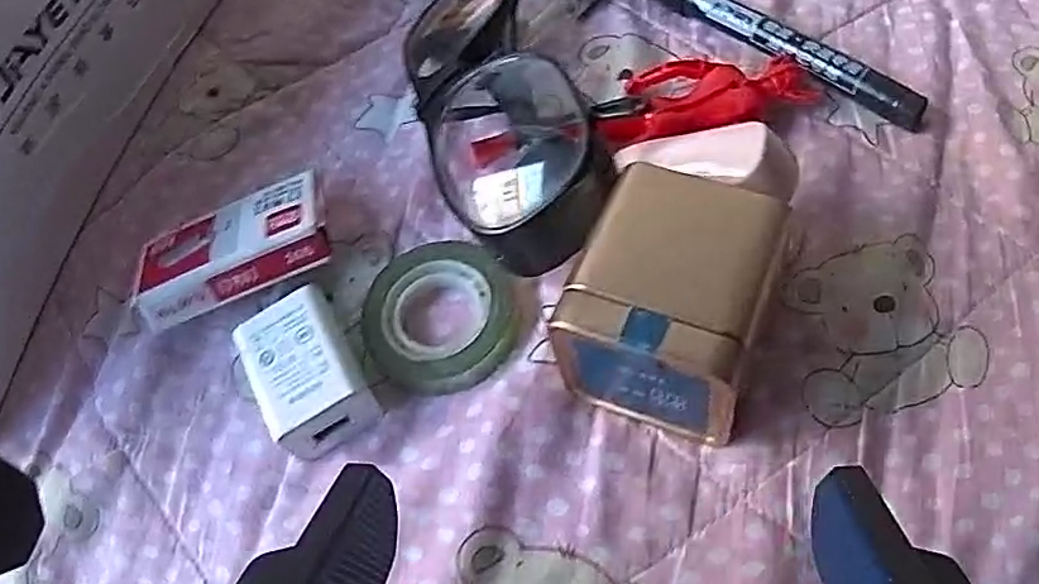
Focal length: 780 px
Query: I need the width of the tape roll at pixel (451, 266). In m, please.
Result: 0.05 m
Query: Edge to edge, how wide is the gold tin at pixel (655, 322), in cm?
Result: 5 cm
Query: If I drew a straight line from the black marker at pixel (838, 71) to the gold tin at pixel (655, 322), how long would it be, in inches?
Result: 5 in
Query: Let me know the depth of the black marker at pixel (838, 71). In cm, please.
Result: 26 cm
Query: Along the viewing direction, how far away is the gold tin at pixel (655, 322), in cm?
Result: 18 cm
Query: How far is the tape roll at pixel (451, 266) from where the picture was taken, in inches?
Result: 9 in
